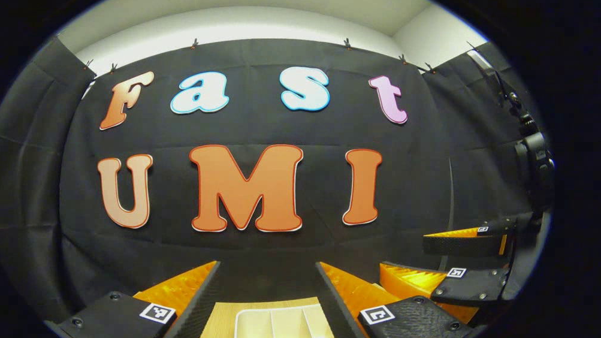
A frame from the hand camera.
Please tell me the depth of the spot at (170, 85) as seen from the camera. A rough figure will do. 23 inches
Please tell me the depth of the pale wooden table at (219, 329) as seen from the camera. A rough figure will do. 15 inches
Please tell me the depth of the white divided tray at (277, 334) as seen from the camera. A rough figure will do. 12 inches
Please tell me the depth of the spot at (251, 129) as seen from the camera. A rough figure will do. 25 inches
Please tell me the depth of the spot at (283, 130) as seen from the camera. A rough figure will do. 25 inches
